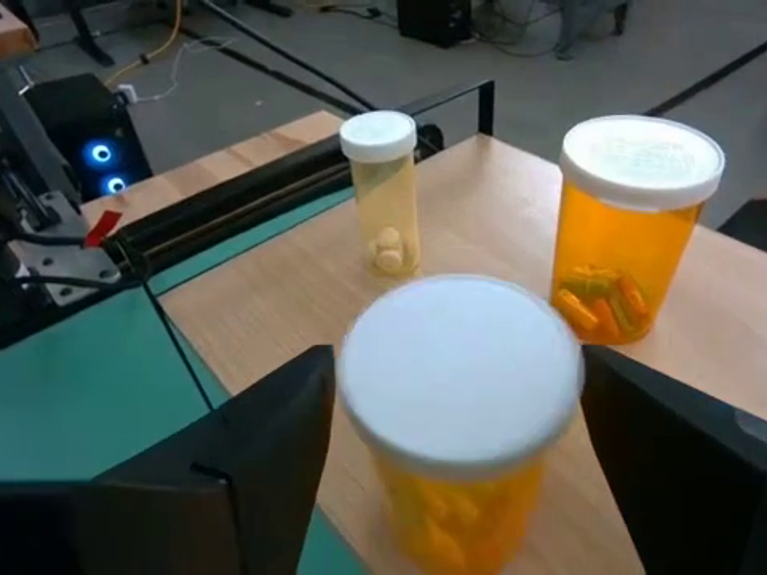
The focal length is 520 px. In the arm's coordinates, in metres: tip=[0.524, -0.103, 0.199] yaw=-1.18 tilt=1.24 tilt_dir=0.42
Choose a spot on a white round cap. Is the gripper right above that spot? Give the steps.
White round cap: at (460, 419)
Going straight down, the gripper lands at: (469, 374)
Error right in the picture ≈ -0.002 m
Error up in the picture ≈ -0.021 m
Picture right, in the arm's axes = (cos(yaw), sin(yaw)) = (cos(-1.18), sin(-1.18)) = (0.381, -0.925)
Picture up, in the arm's axes = (-sin(yaw), cos(yaw)) = (0.925, 0.381)
Move = error right × picture right + error up × picture up = -0.002 × (0.381, -0.925) + (-0.021) × (0.925, 0.381) = (-0.020, -0.006) m
Goal = tip + move = (0.524, -0.103) + (-0.020, -0.006) = (0.504, -0.109) m
Length of the move = √((-0.020)² + (-0.006)²) = 0.021 m
Lined up (within 0.02 m)? 0.021 ≥ 0.02, so no
